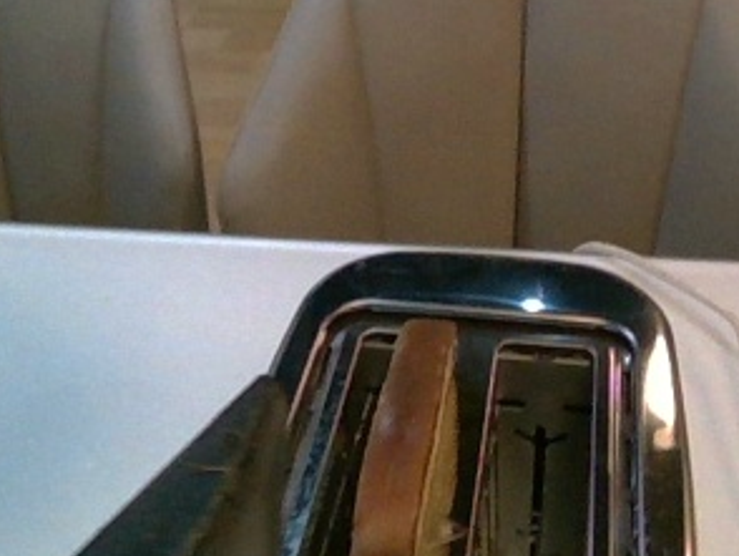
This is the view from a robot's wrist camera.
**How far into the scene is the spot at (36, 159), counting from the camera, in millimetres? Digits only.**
981

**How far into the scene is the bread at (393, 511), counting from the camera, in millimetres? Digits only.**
294

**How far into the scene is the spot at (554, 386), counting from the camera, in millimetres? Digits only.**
392

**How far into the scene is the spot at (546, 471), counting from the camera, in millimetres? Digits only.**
420

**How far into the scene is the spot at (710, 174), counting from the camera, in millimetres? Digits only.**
805

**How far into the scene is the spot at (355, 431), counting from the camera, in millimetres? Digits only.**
372

